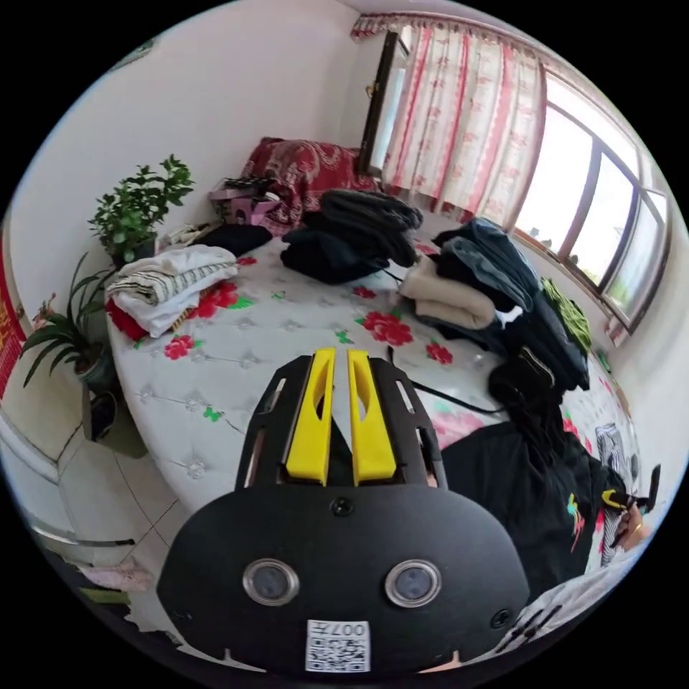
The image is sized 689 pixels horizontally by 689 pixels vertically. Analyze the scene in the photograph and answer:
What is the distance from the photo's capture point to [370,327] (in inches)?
25.58

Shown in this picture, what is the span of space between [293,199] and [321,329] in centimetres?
108.3

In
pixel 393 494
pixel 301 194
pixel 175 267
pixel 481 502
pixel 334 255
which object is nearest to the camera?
pixel 393 494

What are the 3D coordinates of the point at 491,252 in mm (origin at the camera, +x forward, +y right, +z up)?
(507, 465, 311)

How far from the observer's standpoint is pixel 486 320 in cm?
59.7

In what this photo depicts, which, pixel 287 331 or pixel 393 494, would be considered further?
pixel 287 331

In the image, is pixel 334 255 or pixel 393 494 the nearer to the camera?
pixel 393 494

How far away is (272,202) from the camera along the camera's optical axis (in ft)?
3.260

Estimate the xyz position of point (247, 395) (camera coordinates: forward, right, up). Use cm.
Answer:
(40.9, -22.3, -10.2)

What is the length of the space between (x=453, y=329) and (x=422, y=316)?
130mm

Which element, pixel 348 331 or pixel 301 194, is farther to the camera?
pixel 301 194

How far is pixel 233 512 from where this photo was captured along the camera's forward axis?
41 millimetres

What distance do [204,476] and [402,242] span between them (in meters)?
0.852

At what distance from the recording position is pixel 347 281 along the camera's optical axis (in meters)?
0.820

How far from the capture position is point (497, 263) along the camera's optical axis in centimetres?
51.4

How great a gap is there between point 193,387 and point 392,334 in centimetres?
58.5

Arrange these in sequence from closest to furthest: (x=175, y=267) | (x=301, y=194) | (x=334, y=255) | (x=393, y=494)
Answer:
(x=393, y=494) < (x=175, y=267) < (x=334, y=255) < (x=301, y=194)

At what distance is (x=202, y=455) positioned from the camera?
0.293 meters

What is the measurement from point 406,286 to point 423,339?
187mm

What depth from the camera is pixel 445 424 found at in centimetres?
44.1

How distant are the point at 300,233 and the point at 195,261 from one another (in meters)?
0.403

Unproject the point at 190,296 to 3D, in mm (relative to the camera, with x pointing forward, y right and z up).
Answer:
(487, -474, 160)

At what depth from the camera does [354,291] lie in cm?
79.4
